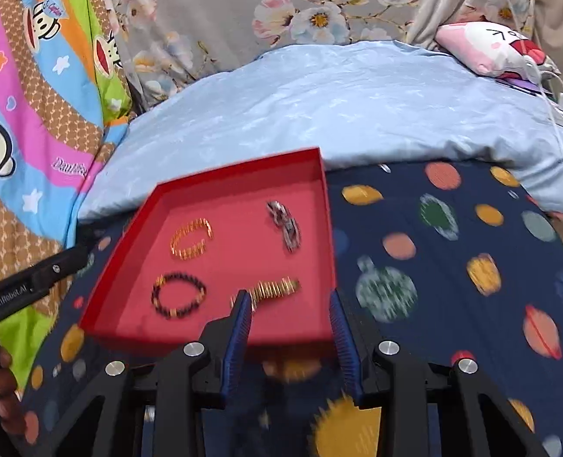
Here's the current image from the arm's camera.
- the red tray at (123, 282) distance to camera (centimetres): 28
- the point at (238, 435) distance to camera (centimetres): 15
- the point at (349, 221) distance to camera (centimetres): 28
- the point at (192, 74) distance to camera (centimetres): 99
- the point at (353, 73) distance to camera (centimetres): 66
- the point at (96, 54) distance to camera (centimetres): 66
